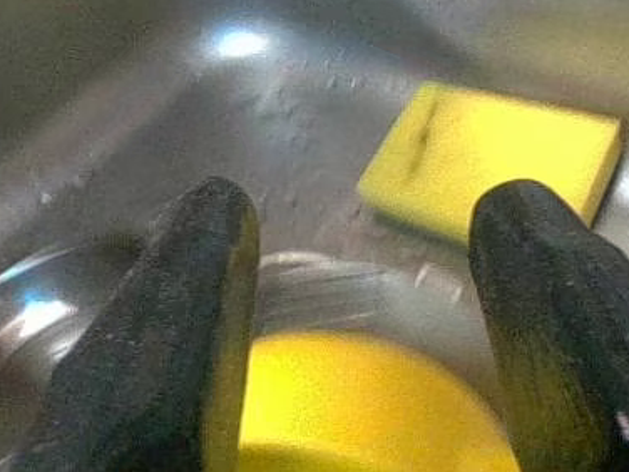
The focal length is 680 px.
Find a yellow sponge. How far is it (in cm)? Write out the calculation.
Position in the image: (455, 143)
Endpoints: (381, 148), (602, 193)
Span in pixels = √((602 − 381)² + (193 − 148)²) = 226 px
Actual span ≈ 9.5 cm
Distance from the camera = focal length × actual span / span in pixels = 680 × 9.5 / 226 = 28.6 cm
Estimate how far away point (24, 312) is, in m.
0.30
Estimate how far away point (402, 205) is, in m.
0.28
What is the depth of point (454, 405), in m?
0.17
